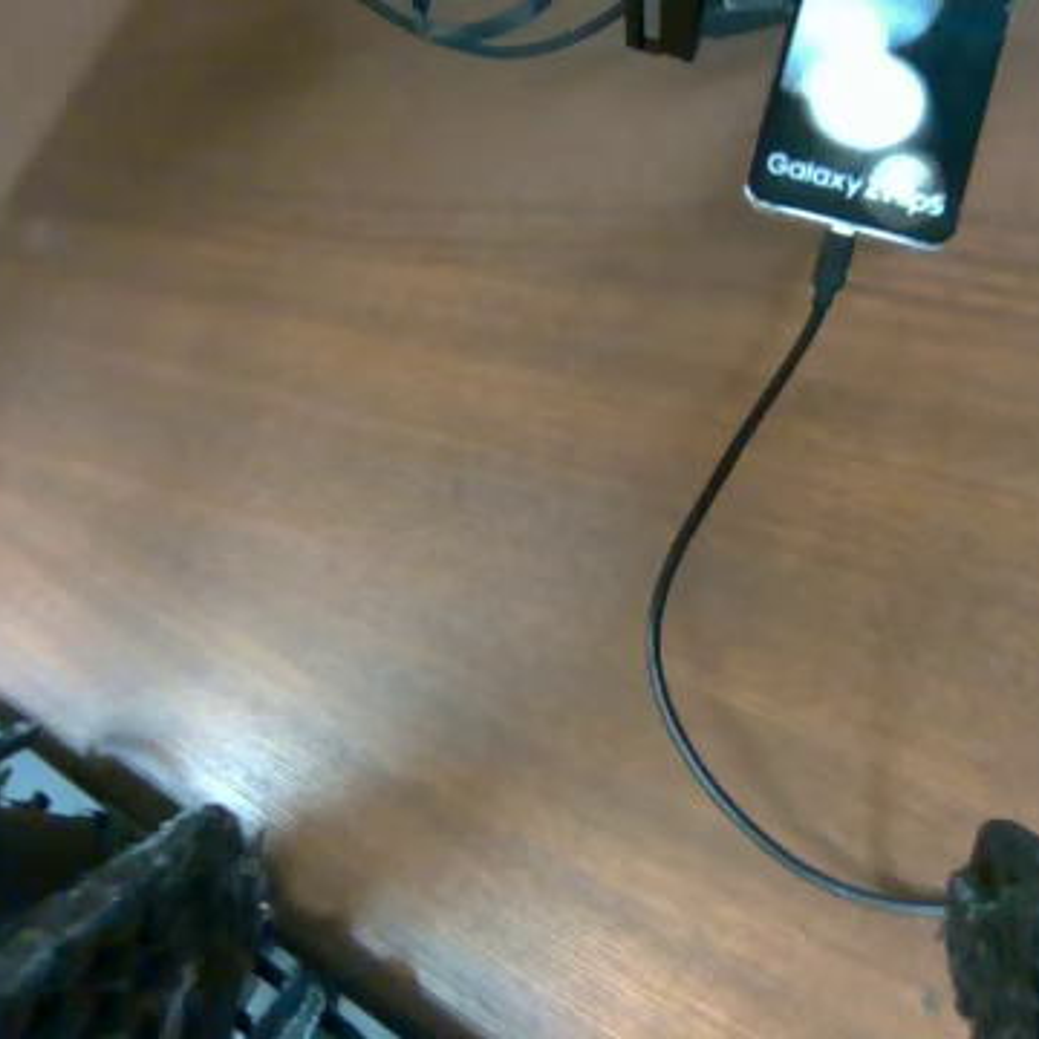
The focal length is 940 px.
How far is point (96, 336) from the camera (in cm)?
64.6
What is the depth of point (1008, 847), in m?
0.086
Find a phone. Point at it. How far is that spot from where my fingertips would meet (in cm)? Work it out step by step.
Where the fingertips would meet: at (610, 861), depth ≈ 9.5 cm
Phone: at (881, 90), depth ≈ 30.3 cm
Forward = object depth - fingertip depth = 30.3 - 9.5 = 20.8 cm
Right of the fingertips ≈ 8.8 cm
Down from the fingertips ≈ -17.3 cm
Distance = sqrt(forward^2 + right^2 + down^2) = sqrt(20.8^2 + 8.8^2 + (-17.3)^2) = 28.4 cm
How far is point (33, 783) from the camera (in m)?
0.446
